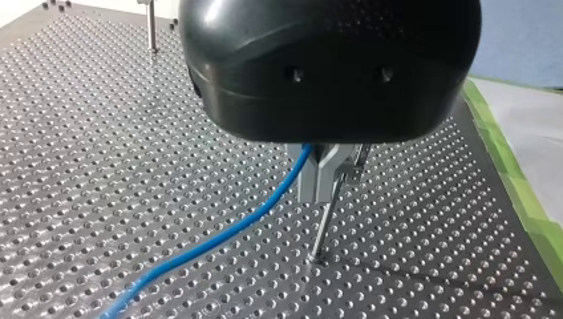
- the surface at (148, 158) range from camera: 473 mm.
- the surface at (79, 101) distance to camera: 542 mm.
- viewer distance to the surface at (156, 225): 397 mm.
